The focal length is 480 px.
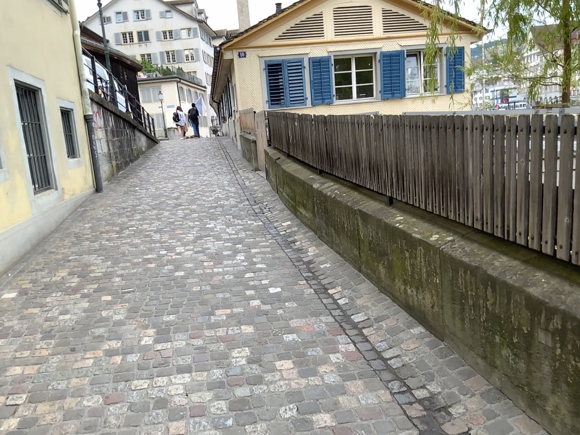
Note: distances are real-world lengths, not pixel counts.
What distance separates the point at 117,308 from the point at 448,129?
8.40 feet

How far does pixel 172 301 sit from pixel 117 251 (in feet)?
5.26

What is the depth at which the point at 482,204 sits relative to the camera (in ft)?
7.93

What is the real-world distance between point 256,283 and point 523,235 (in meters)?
2.24

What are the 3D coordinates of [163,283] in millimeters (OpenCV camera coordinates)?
(-1007, 541, 3982)

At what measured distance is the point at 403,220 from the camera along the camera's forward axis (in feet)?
10.3

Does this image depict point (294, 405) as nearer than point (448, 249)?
Yes

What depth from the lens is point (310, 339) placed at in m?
2.97

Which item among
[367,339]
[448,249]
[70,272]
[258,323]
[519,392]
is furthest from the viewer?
[70,272]

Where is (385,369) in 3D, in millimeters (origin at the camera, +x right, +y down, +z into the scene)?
(542, 820, 2605)

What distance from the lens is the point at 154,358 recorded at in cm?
282

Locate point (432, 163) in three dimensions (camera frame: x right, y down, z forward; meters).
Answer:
(0.87, -0.32, 2.83)

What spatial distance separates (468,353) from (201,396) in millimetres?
1397

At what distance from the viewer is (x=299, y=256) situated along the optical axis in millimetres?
4508

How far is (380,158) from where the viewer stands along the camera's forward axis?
3559mm

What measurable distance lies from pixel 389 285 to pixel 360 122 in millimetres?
1357

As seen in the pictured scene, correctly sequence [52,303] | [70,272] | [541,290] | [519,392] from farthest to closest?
1. [70,272]
2. [52,303]
3. [519,392]
4. [541,290]

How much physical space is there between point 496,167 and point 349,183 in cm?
206

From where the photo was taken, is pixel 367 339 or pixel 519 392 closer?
pixel 519 392

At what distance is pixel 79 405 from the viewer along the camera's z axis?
2.37m

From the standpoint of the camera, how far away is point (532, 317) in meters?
2.00

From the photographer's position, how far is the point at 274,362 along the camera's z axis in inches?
107
